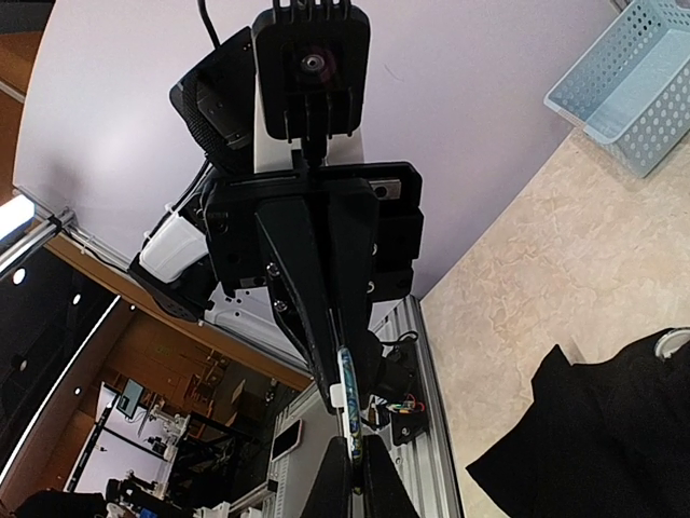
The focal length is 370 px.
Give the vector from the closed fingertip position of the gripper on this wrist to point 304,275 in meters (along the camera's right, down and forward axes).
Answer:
(-0.016, -0.047, 0.031)

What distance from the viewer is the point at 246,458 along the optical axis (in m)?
3.205

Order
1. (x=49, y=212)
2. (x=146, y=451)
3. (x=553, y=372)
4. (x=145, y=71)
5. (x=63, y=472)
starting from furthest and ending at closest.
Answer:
(x=63, y=472) > (x=146, y=451) > (x=49, y=212) > (x=145, y=71) > (x=553, y=372)

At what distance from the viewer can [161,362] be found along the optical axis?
4.631 metres

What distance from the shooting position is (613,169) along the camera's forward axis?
400 mm

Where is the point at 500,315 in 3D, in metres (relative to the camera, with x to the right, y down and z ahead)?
(0.214, 0.079, 0.481)

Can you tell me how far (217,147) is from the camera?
0.213 m

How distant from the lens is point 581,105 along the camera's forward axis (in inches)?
18.64

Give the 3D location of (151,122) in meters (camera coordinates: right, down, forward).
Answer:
(-0.346, -0.240, 0.554)

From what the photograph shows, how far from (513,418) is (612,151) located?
34.1cm

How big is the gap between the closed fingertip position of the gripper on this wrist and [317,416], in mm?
763

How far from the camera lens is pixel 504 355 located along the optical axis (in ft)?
1.424

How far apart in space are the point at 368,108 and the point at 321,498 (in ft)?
1.904

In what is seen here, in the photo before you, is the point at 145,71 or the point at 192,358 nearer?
the point at 145,71

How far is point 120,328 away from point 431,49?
5.416 metres

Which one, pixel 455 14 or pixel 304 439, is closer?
pixel 455 14

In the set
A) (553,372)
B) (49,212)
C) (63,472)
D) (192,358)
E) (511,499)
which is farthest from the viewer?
(192,358)

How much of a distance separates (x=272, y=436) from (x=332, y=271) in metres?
3.345

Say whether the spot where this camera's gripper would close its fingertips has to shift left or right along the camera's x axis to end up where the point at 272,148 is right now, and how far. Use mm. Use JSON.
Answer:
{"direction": "left", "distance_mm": 35}

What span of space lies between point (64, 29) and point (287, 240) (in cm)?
71.9

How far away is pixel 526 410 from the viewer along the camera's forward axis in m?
0.356

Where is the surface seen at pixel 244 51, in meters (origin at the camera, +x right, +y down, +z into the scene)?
(-0.057, -0.114, 0.174)

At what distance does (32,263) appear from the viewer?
314.8cm

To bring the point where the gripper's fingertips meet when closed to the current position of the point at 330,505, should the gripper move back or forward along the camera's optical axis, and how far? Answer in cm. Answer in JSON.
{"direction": "back", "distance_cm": 3.0}

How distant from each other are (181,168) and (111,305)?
499.8 cm

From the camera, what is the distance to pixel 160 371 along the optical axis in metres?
4.537

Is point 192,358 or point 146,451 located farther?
point 192,358
